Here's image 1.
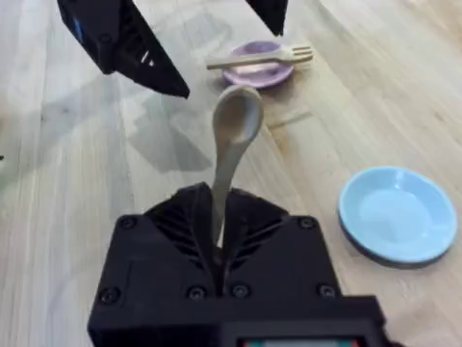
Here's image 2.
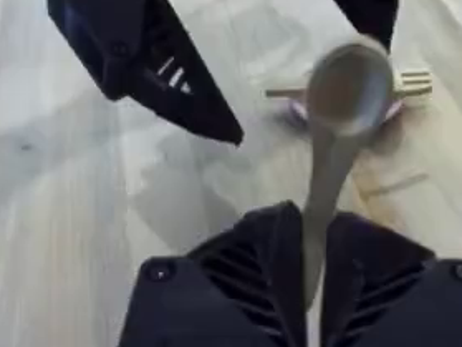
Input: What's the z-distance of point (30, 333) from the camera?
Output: 0.325 m
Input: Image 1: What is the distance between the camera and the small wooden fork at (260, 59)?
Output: 0.376 m
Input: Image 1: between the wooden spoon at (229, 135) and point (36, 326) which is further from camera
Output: point (36, 326)
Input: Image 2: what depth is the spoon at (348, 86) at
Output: 0.172 m
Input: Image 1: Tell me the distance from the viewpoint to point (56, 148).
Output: 0.355 m
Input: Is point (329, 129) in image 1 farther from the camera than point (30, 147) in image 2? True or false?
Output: false
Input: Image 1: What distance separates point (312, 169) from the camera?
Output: 0.307 m
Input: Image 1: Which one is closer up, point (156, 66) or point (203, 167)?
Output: point (156, 66)
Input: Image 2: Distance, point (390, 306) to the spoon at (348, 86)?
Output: 0.069 m
